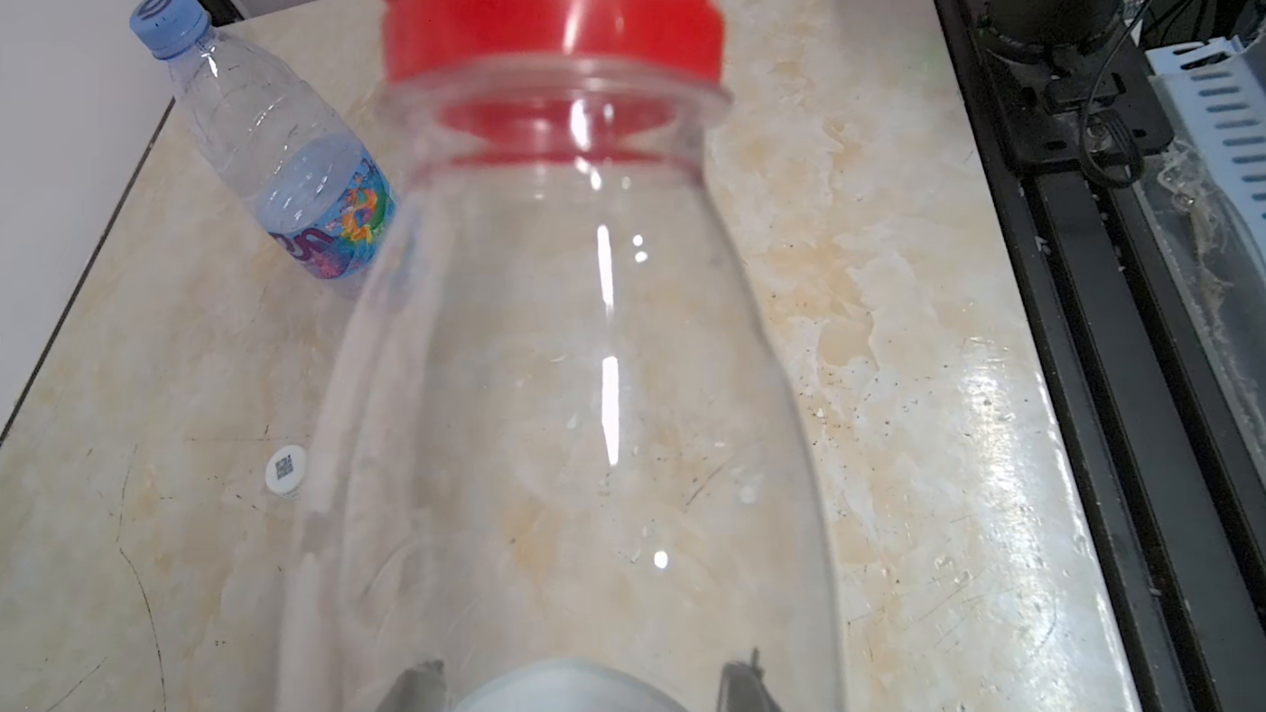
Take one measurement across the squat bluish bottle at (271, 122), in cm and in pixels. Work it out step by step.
Physical size ~ 6.8 cm
Opposite edges: (216, 171), (312, 88)
Size in the image = sqrt((312 - 216)**2 + (171 - 88)**2) = 127 px
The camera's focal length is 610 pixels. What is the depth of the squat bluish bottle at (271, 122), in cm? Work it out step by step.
Depth = focal length * physical size / size in the image = 610 * 6.8 / 127 = 32.7 cm
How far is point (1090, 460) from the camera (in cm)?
26.5
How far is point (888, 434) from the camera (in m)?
0.294
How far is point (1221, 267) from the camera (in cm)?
28.4
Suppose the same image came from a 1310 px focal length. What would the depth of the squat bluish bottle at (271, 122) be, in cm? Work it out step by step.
Depth = focal length * physical size / size in the image = 1310 * 6.8 / 127 = 70.1 cm
